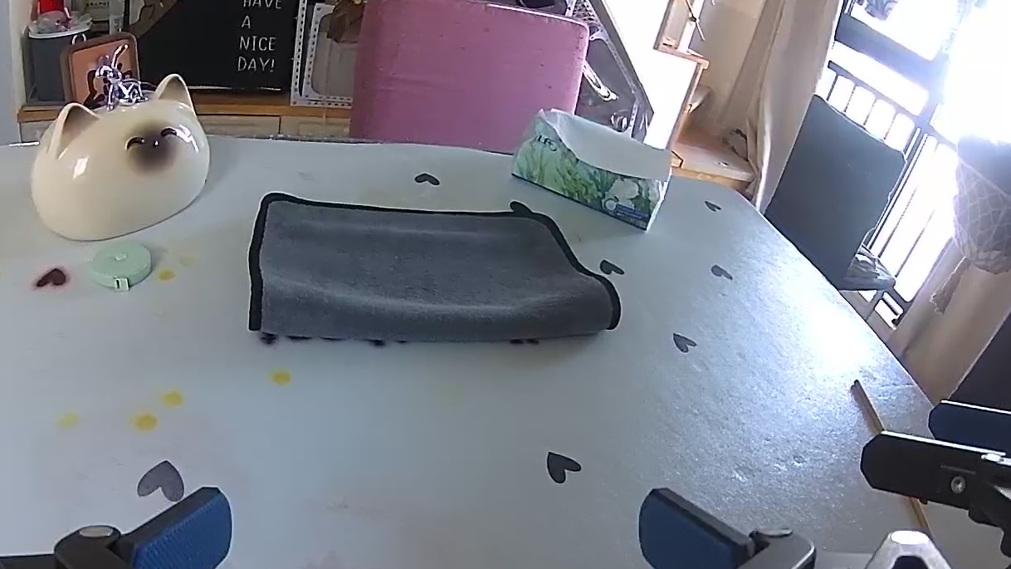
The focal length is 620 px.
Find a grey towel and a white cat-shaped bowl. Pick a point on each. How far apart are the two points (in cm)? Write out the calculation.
Grey towel: pixel (333, 270), depth ≈ 48.7 cm
White cat-shaped bowl: pixel (115, 172), depth ≈ 44.7 cm
Gap across the image ≈ 19.9 cm
Depth gap = 48.7 - 44.7 = 4.0 cm
Distance = √(gap across the image² + depth gap²) = √(19.9² + 4.0²) = 20.3 cm
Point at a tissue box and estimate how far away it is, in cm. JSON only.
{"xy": [618, 176], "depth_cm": 63.8}
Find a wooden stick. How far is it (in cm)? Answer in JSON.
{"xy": [858, 389], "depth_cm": 53.0}
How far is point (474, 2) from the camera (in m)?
1.650
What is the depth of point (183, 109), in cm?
49.9
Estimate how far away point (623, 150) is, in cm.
64.8
